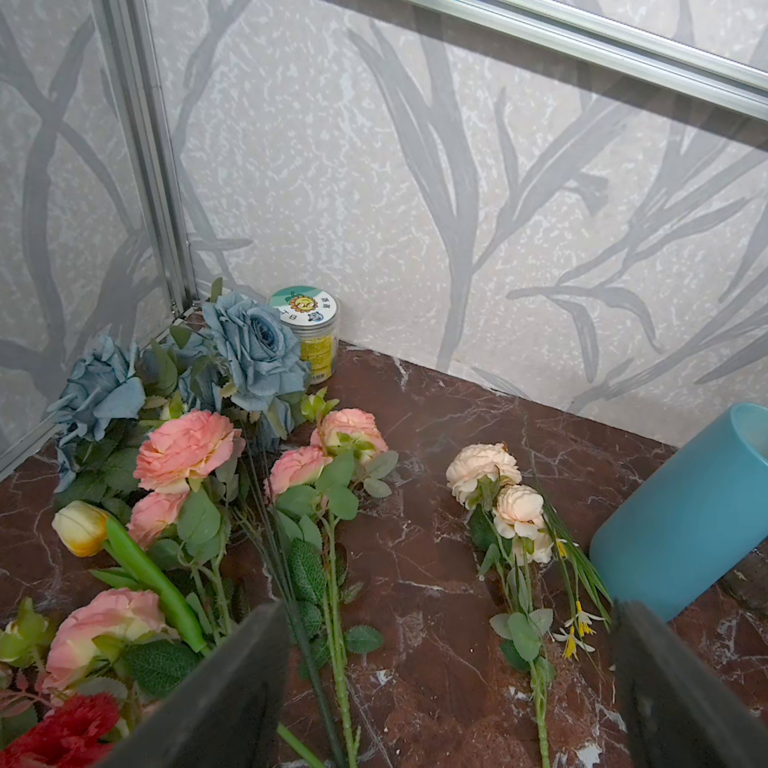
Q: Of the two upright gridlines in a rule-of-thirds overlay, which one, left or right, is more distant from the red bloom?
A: Right.
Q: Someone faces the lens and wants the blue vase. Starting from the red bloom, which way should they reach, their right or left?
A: Left.
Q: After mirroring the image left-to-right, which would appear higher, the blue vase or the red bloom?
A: The blue vase.
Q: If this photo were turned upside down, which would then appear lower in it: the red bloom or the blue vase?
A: The blue vase.
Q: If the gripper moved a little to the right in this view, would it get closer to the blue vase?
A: Yes.
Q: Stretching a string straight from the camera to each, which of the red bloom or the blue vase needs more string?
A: The blue vase.
